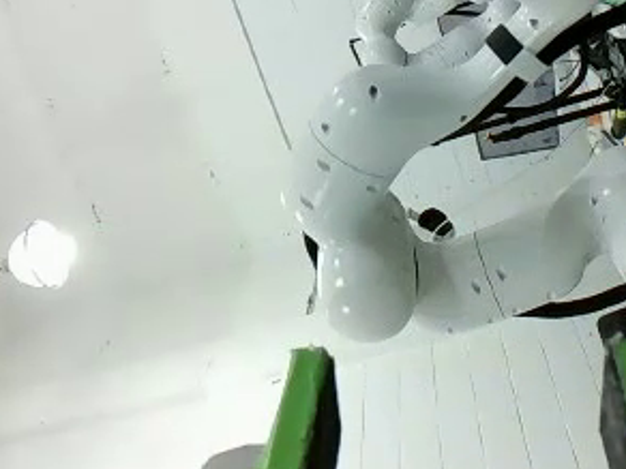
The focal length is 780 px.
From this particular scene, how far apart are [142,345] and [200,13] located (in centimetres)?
210.5

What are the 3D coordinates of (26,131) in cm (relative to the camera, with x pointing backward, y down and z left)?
(-510.4, -67.2, 199.0)

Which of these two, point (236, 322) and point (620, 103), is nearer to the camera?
point (620, 103)

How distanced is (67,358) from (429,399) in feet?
8.39

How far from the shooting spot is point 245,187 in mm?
5214

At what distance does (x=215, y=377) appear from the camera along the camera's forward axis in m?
4.34

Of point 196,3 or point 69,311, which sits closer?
point 196,3

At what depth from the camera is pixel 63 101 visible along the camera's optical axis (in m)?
5.01

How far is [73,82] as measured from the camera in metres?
4.95

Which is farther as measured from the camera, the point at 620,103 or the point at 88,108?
the point at 88,108

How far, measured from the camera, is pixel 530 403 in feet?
11.13

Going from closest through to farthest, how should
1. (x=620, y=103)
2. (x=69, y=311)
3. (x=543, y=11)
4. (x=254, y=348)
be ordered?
(x=543, y=11) < (x=620, y=103) < (x=254, y=348) < (x=69, y=311)

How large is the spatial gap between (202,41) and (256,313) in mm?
1728

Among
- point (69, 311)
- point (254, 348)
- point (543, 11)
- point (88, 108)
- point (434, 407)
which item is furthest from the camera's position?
point (69, 311)

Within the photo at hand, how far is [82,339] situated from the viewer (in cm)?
513.7

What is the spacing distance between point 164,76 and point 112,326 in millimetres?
1705

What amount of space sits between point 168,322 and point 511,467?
2.63 m

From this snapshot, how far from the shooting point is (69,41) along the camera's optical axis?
482.8cm

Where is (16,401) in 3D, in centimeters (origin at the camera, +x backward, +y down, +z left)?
(-468.8, 107.5, 192.2)

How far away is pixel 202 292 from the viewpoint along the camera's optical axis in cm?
522.2

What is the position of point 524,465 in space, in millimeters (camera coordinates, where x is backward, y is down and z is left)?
(-3080, 983, -857)

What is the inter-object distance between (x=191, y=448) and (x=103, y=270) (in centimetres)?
210.3

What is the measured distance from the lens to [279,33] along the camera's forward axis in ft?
15.56
